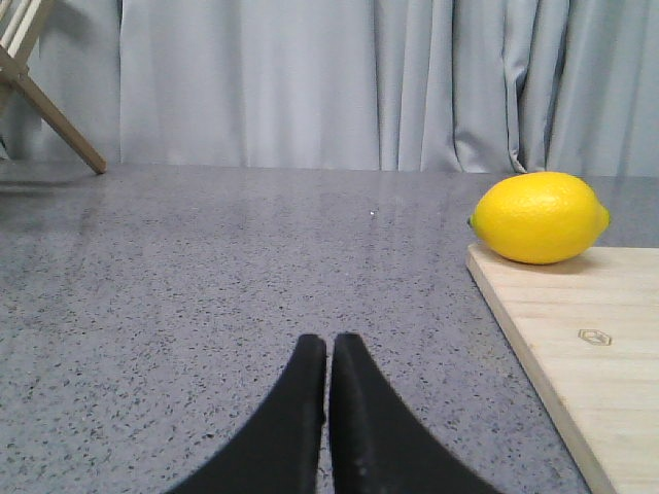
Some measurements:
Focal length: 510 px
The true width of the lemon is 7.7 centimetres.
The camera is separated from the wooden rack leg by 54.3 centimetres.
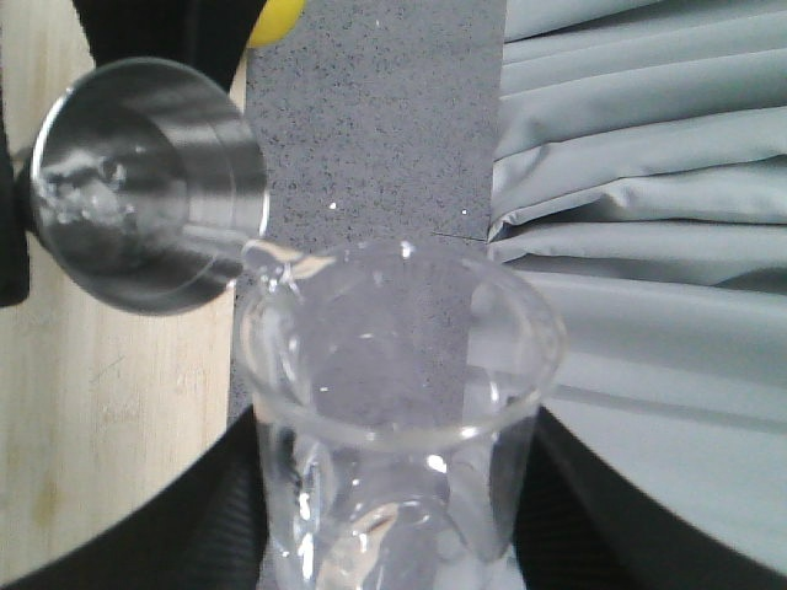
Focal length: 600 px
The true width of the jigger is 4.4 centimetres.
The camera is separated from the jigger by 12.6 centimetres.
